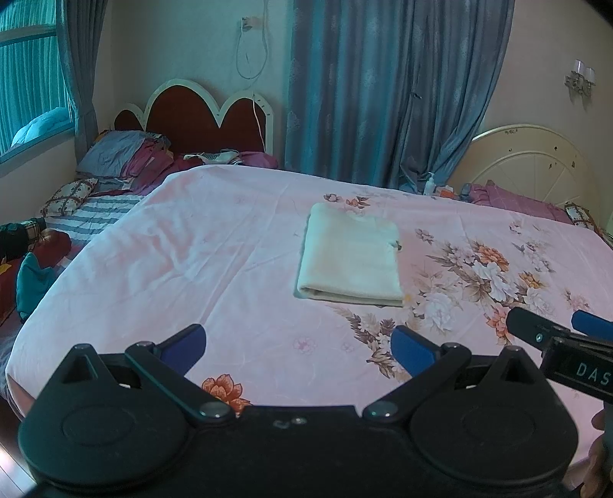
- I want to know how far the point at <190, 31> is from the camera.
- 1.44 metres
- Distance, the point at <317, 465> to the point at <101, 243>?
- 0.63 metres
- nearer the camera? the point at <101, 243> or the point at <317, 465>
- The point at <317, 465>
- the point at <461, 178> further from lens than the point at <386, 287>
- Yes
